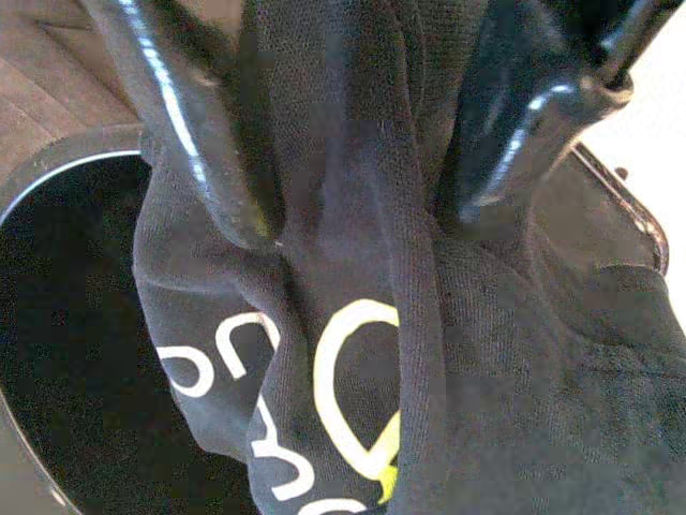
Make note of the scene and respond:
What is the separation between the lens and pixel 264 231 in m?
0.104

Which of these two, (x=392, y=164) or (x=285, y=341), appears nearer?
(x=392, y=164)

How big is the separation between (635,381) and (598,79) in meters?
0.097

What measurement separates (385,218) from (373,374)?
48 millimetres

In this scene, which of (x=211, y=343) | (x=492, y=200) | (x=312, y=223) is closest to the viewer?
(x=492, y=200)

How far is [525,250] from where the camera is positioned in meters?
0.108

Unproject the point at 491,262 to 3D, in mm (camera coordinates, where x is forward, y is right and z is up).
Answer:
(108, 37, 1)

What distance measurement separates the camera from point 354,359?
119 millimetres

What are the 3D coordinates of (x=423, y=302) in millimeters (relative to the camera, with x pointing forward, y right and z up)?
(94, 18, -8)

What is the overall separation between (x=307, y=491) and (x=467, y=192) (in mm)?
107

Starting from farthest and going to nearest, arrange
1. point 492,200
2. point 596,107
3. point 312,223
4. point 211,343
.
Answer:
point 211,343 → point 312,223 → point 492,200 → point 596,107

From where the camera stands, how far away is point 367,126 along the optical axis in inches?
3.63

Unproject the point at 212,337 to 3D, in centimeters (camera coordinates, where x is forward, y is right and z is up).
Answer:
(15.7, -4.8, -2.7)

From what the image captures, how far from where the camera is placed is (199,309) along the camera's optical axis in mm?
151

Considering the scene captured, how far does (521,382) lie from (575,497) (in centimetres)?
3.7

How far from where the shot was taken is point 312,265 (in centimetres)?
12.1

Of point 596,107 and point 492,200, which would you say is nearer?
point 596,107

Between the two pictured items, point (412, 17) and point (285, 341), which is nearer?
point (412, 17)

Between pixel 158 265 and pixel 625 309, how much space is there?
0.153 m

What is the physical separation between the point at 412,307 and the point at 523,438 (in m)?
0.053

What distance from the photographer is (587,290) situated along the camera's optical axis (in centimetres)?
13.6

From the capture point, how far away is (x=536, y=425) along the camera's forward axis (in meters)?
0.113

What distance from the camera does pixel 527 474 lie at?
11.5 cm
